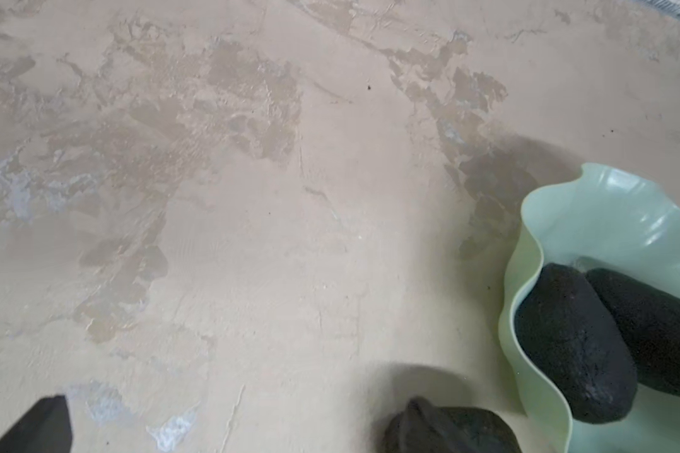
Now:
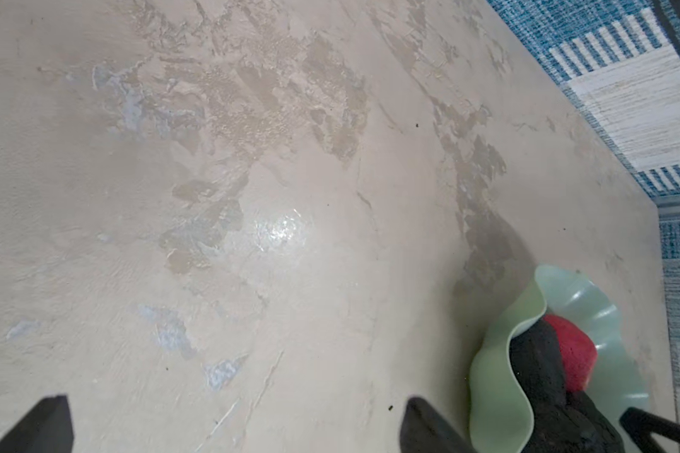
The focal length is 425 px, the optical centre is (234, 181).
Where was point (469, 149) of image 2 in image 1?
[448, 87]
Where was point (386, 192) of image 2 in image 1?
[344, 174]
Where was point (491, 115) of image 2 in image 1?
[471, 39]
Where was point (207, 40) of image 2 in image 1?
[89, 96]
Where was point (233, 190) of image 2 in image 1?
[149, 237]
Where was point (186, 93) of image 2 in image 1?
[76, 158]
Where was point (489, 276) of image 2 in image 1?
[508, 222]
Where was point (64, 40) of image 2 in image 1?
out of view
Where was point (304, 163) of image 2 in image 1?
[231, 179]
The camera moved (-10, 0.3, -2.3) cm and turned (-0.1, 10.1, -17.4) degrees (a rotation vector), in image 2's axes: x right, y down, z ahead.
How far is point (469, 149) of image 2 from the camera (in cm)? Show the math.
In image 1: (448, 87)
Lens distortion: small
Without the rotation = (448, 87) rotated by (0.1, -10.1, 17.4) degrees = (378, 146)
Shift in x = 378 - 469 = -91 px
Pixels from centre = 378 - 234 = 144 px
Depth = (focal length * move right - pixels from centre * move ahead) / shift = (425 * (-10) - 144 * (-2.3)) / (-91) = (-4250 - (-331.2)) / (-91) = -3918.8 / (-91) = 43.1 cm
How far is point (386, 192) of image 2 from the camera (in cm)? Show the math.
In image 1: (344, 174)
Lens distortion: small
Without the rotation = (344, 174) rotated by (0.1, -10.1, 17.4) degrees = (265, 195)
Shift in x = 265 - 386 = -121 px
Pixels from centre = 265 - 234 = 31 px
Depth = (focal length * move right - pixels from centre * move ahead) / shift = (425 * (-10) - 31 * (-2.3)) / (-121) = (-4250 - (-71.3)) / (-121) = -4178.7 / (-121) = 34.5 cm
